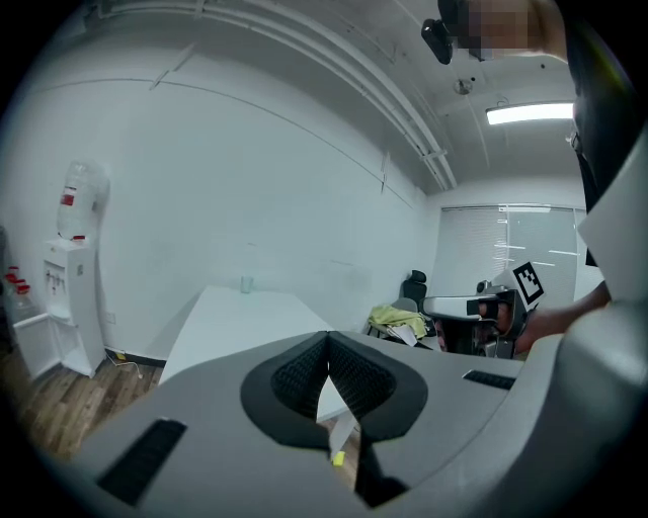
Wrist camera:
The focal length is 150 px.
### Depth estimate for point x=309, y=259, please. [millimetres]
Close to 1243 millimetres.

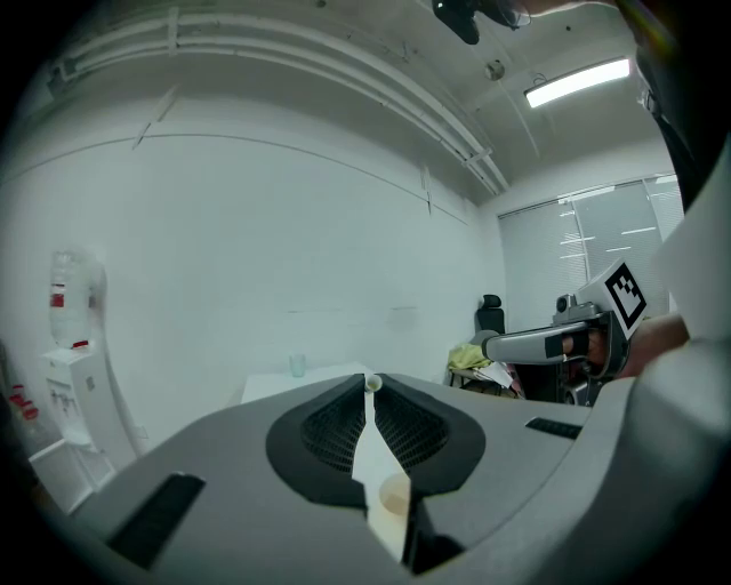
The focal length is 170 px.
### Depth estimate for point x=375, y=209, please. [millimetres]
Close to 1211 millimetres.

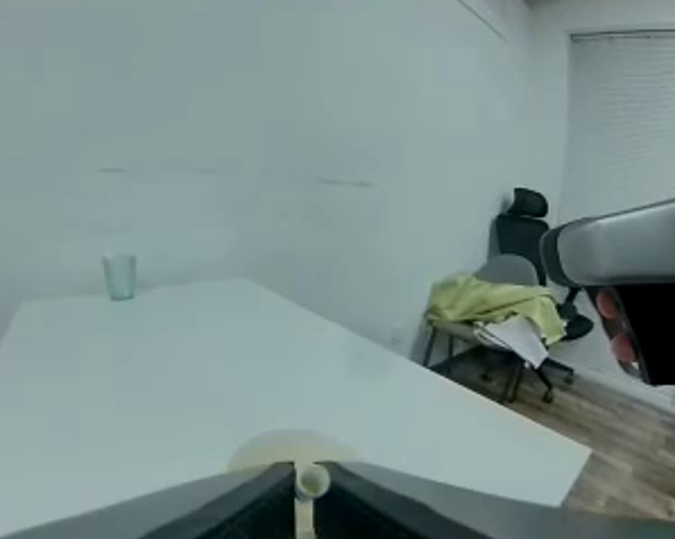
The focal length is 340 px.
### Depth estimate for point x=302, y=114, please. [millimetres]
Close to 1082 millimetres.

